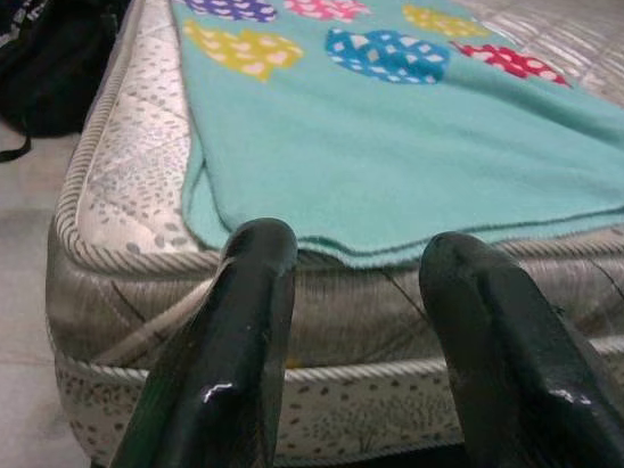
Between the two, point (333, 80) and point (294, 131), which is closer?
point (294, 131)

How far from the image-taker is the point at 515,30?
0.729 meters

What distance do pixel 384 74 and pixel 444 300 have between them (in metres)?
0.419

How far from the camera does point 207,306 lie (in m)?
0.071

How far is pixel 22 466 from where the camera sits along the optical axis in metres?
0.560

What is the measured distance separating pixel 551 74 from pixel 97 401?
0.588 metres

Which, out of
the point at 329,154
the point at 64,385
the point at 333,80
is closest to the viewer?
the point at 64,385

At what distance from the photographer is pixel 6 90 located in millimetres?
1013

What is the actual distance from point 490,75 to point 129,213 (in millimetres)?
391

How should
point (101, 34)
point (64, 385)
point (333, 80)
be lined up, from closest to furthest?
point (64, 385) < point (333, 80) < point (101, 34)

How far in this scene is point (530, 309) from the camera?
0.068 metres

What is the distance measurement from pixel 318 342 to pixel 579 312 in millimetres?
179

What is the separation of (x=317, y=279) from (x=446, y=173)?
0.470ft

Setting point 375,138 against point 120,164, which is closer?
point 120,164

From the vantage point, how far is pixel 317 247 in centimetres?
24.6

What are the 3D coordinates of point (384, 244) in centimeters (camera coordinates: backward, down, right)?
(-26.3, 0.5, 4.2)

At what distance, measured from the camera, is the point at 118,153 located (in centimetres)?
31.2

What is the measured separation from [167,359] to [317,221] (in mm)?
208

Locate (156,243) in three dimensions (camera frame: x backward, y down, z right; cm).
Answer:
(-24.8, 0.4, -8.2)

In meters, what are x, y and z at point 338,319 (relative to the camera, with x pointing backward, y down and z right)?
(-0.261, 0.048, 0.015)

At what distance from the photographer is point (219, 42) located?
0.467m

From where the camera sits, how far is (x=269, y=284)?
0.247 feet

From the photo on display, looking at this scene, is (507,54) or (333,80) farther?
(507,54)
